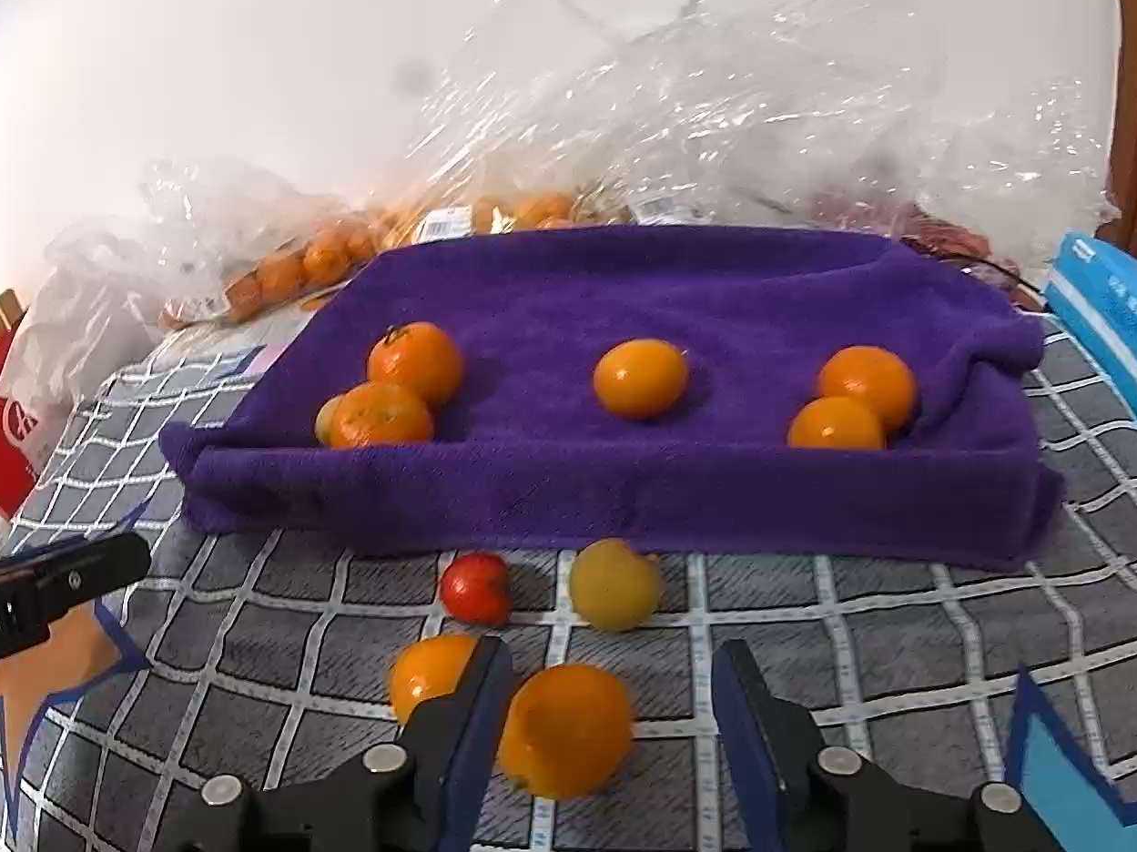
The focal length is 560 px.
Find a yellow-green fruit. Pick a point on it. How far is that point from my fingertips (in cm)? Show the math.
Where the fingertips would meet: at (616, 665), depth: about 12.9 cm
Yellow-green fruit: at (615, 586), depth: about 15.9 cm
Ahead = object depth - fingertip depth = 15.9 - 12.9 = 3.0 cm
Right of the fingertips: about 0.0 cm
Down from the fingertips: about -1.5 cm
Distance = sqrt(ahead^2 + right^2 + down^2) = sqrt(3.0^2 + 0.0^2 + (-1.5)^2) = 3.4 cm
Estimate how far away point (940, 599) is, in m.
0.16
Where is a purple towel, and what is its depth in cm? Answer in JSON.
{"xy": [602, 493], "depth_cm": 17.4}
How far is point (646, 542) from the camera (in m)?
0.18
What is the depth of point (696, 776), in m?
0.14
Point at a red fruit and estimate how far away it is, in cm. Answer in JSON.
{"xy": [476, 589], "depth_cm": 16.3}
